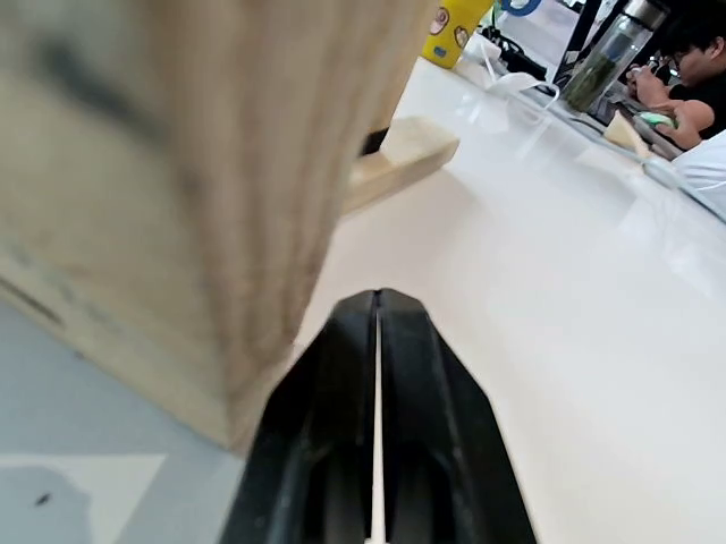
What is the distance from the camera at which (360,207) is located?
0.657 feet

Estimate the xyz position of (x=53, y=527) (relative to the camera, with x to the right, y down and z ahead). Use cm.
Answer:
(-7.2, 5.5, 7.7)

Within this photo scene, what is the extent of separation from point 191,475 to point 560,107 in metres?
0.82

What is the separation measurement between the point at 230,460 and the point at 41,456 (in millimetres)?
45

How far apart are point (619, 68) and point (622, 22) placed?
0.242 feet

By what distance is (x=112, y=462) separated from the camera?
0.289 feet

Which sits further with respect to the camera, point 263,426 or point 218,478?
point 218,478

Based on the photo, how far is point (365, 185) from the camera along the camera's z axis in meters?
0.19

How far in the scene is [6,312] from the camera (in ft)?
0.32

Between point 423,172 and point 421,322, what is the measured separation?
20.0 cm

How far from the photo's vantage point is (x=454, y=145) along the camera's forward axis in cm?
27.0

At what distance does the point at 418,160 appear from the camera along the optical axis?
0.757ft

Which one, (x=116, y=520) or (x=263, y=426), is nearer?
(x=263, y=426)

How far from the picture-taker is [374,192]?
0.671 feet

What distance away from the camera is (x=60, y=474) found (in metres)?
0.08

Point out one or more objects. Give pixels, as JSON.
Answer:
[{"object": "board", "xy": [171, 171]}]

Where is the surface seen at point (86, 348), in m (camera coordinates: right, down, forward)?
(-0.081, 0.017, 0.098)
